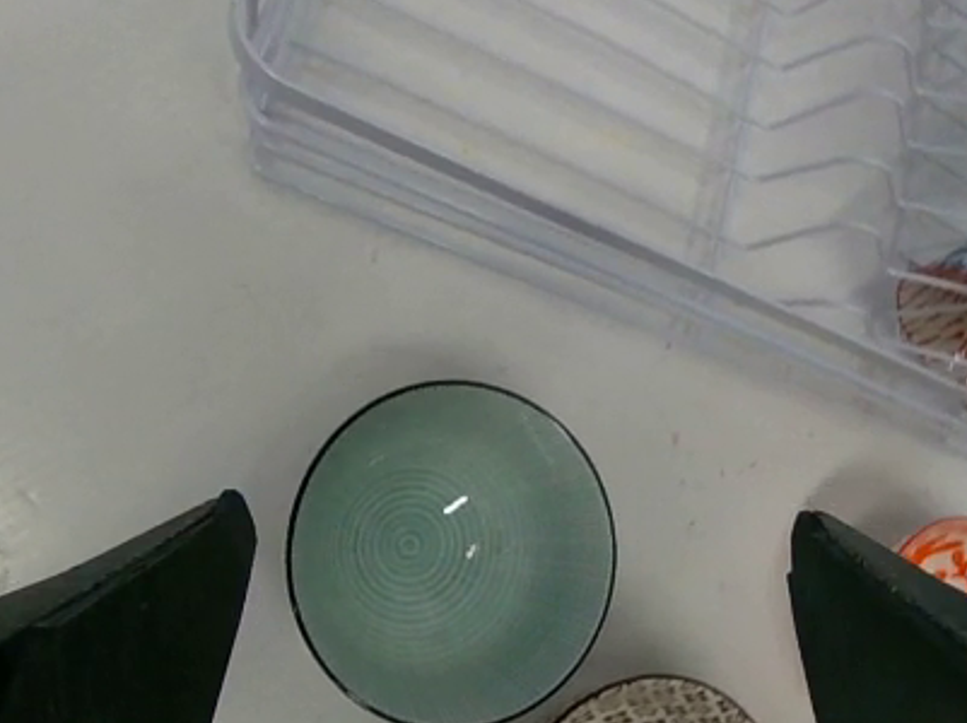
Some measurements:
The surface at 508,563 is 0.023 m above the work surface.
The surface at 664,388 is 0.000 m above the work surface.
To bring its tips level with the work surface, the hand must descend 0.210 m.
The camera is 0.348 m above the work surface.
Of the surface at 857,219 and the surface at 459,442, the surface at 459,442 is higher.
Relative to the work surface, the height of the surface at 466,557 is 0.018 m.
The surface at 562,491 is 0.048 m above the work surface.
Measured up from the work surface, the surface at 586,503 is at 0.054 m.
